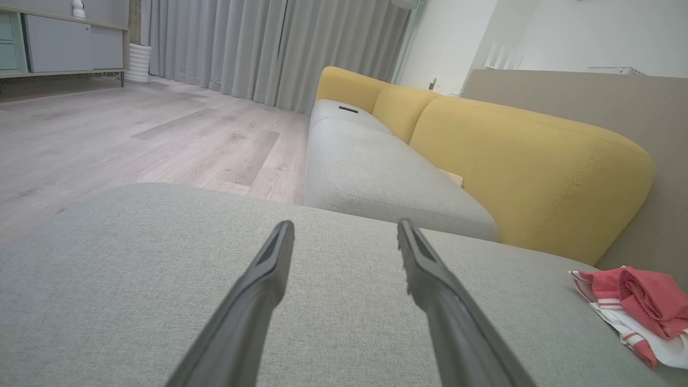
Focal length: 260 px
Query: Depth of the spot at column 303, row 94 from the viewer? [centimetres] Roughly is fine.
Result: 352 cm.
Query: Depth reading at the spot at column 479, row 27? [centimetres] Roughly is fine.
Result: 172 cm.
Query: Please report the distance between the lens and the spot at column 626, row 81. [centimetres] Roughly is fine.
Result: 83 cm.
Query: whats closer to the camera the spot at column 347, row 306 or the spot at column 576, row 289
Result: The spot at column 347, row 306.
Query: Pick the nearer of the spot at column 461, row 94 and the spot at column 407, row 198.
Result: The spot at column 407, row 198.
